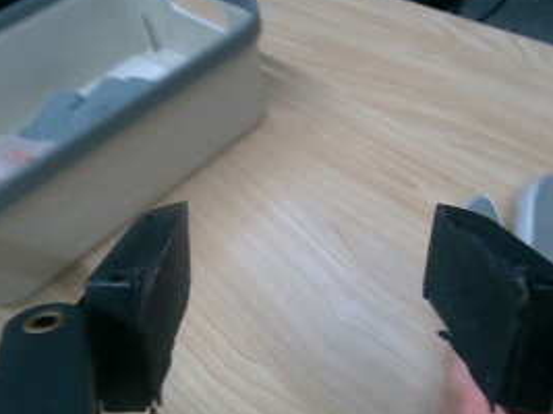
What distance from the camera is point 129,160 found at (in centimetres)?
27.9

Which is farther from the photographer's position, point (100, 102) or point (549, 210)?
point (100, 102)

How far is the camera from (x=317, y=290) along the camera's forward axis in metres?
0.263

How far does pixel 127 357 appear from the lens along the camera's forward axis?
69mm

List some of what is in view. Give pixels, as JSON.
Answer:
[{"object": "bin", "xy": [63, 137]}]

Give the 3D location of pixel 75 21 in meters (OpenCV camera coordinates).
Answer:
(-0.176, -0.162, 0.390)

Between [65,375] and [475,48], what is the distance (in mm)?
412

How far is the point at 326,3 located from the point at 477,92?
195 mm

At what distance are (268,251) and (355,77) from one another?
182 millimetres

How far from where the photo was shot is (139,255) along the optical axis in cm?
7.6

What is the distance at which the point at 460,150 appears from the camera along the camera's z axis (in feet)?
1.036

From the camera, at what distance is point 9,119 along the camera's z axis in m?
0.386

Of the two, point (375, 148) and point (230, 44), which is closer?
point (230, 44)

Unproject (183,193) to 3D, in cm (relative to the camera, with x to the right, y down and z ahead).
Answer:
(-6.7, -1.0, 32.5)

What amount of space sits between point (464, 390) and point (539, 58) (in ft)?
0.959

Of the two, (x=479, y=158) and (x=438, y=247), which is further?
(x=479, y=158)

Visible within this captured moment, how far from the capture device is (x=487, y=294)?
3.04 inches

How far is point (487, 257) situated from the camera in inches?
3.05
